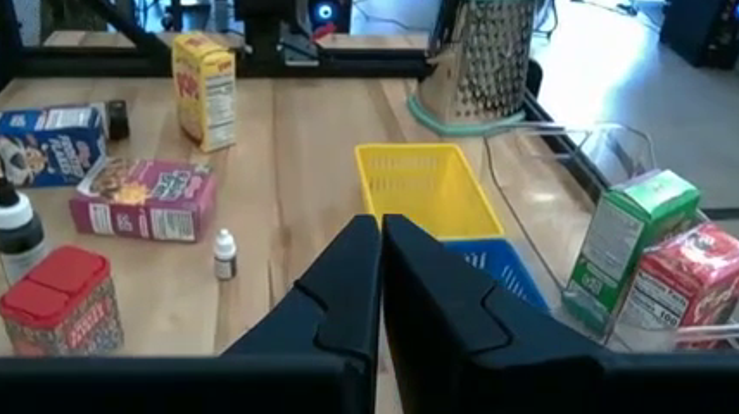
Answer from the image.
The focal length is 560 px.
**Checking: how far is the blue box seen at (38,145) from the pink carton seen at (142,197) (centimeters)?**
approx. 13.4 centimeters

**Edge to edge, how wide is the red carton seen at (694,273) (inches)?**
approx. 2.5 inches

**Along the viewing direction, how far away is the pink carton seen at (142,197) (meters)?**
approx. 0.518 meters

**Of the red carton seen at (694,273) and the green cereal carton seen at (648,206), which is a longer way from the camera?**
the green cereal carton

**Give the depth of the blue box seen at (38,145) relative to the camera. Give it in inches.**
approx. 22.0 inches

